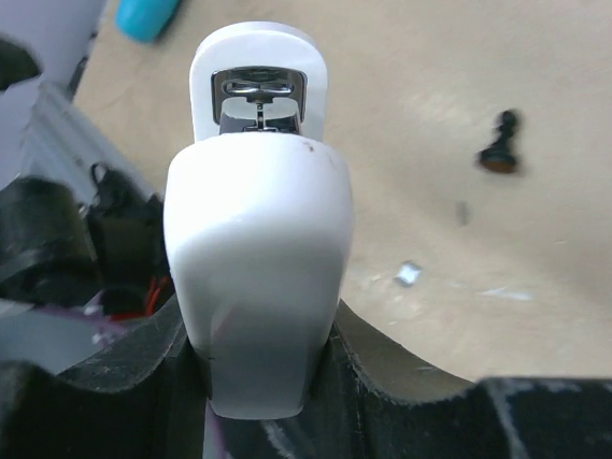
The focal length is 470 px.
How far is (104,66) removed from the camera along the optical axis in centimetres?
48.1

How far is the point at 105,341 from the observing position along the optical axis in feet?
1.47

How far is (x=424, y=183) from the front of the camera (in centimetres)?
29.1

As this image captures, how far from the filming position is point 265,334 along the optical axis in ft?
0.27

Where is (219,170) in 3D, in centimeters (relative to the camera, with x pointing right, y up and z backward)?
(-1.2, 0.8, -6.4)

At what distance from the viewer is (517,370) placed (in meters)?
0.26

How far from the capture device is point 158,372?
0.07 metres

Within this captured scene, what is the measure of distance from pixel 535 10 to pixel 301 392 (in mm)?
251

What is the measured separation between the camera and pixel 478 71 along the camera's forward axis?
27.5 cm

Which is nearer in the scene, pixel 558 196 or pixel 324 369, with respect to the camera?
pixel 324 369

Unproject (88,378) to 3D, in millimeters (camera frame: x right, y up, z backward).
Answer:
(-32, -22, -65)

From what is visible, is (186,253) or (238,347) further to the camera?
(238,347)

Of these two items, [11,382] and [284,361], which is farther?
[284,361]

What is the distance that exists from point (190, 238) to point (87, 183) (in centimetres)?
48.4

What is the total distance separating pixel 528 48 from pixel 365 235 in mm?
139

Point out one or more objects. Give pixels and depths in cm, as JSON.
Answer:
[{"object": "metal magazine", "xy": [259, 83], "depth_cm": 9.6}]

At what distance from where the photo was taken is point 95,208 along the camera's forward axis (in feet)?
1.50

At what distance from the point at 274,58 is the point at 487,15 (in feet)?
0.74
